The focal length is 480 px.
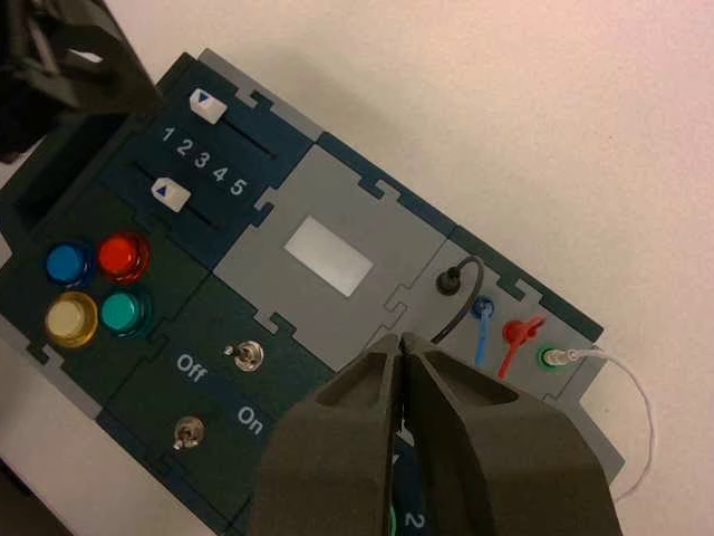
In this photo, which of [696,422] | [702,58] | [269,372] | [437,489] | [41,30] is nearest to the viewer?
[437,489]

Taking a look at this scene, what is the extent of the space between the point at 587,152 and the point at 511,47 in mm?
106

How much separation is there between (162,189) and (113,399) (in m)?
0.125

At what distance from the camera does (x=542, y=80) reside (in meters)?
0.369

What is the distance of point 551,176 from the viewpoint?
356mm

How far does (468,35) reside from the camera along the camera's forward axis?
0.382 meters

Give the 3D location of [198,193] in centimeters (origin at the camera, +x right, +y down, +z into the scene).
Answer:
(-9.6, -4.5, 29.1)

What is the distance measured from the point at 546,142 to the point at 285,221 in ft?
0.708

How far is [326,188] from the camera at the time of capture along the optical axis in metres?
0.284

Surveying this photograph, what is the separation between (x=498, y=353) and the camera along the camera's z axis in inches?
10.13

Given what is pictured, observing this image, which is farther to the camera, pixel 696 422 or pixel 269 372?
pixel 696 422

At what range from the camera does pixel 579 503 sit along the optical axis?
0.068m

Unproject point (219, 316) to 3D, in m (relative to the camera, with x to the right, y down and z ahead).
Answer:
(-0.080, 0.028, 0.279)

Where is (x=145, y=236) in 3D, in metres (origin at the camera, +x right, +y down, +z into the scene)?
(-0.127, -0.019, 0.291)

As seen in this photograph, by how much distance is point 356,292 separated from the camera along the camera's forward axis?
0.272 metres

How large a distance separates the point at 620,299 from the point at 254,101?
28.7cm

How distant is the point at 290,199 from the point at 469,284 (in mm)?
116

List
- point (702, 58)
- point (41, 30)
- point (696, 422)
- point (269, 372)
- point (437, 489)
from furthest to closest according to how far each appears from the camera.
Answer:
point (702, 58), point (696, 422), point (269, 372), point (41, 30), point (437, 489)

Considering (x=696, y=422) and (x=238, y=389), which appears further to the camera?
(x=696, y=422)

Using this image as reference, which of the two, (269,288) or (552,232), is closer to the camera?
(269,288)

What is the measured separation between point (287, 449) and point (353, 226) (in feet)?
0.695

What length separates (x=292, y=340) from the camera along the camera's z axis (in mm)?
272

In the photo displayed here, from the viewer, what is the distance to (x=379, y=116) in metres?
0.379
